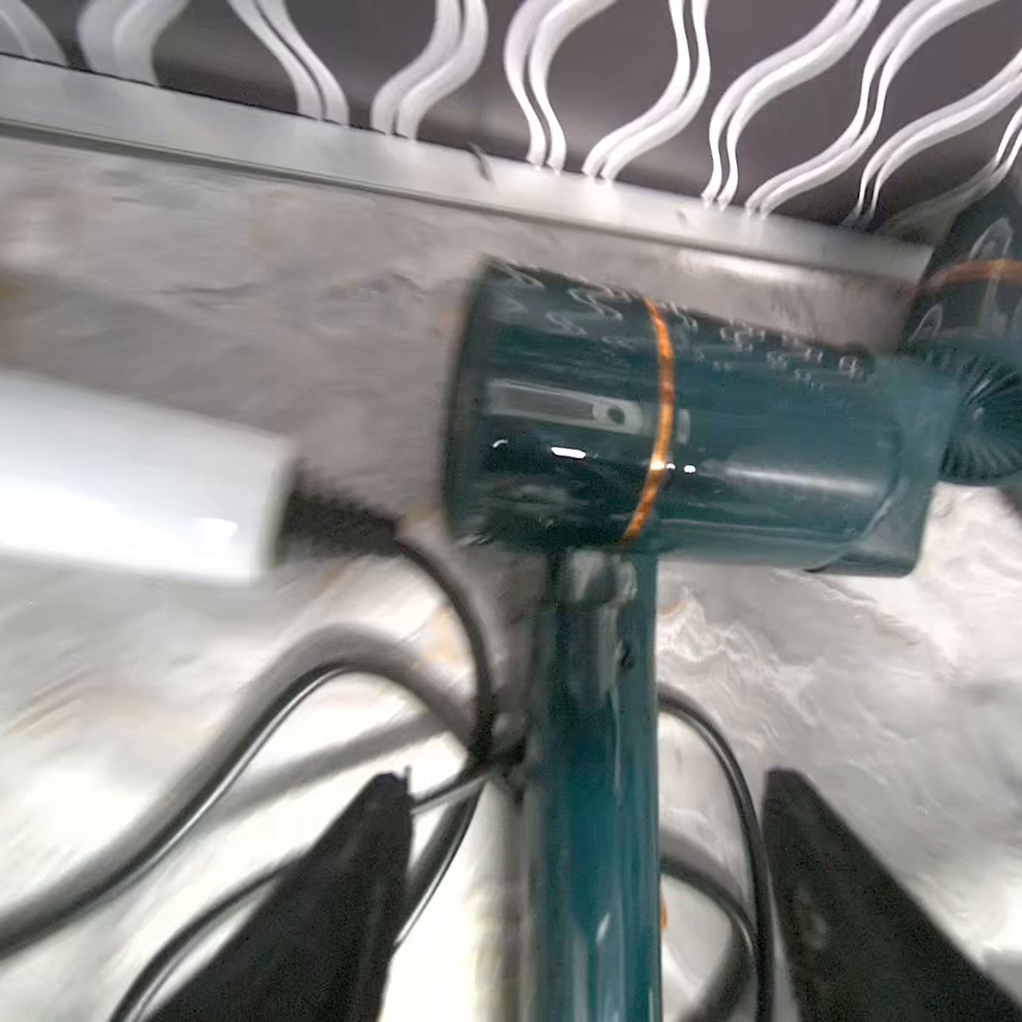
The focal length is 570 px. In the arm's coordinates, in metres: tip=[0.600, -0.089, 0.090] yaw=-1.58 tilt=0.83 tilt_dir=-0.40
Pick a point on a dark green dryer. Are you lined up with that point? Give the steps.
Dark green dryer: pixel (670, 435)
Where the gripper would land if it went straight down: (495, 750)
Error right in the image ≈ 0.028 m
Error up in the image ≈ 0.070 m
Image right, in the arm's axes = (cos(yaw), sin(yaw)) = (cos(-1.58), sin(-1.58)) = (-0.009, -1.000)
Image up, in the arm's axes = (-sin(yaw), cos(yaw)) = (1.000, -0.009)
Move = error right × image right + error up × image up = 0.028 × (-0.009, -1.000) + 0.070 × (1.000, -0.009) = (0.070, -0.029) m
Goal = tip + move = (0.600, -0.089) + (0.070, -0.029) = (0.670, -0.118) m
Distance to move = √(0.070² + (-0.029)²) = 0.076 m
Lined up (within 0.02 m)? 0.076 ≥ 0.02, so no
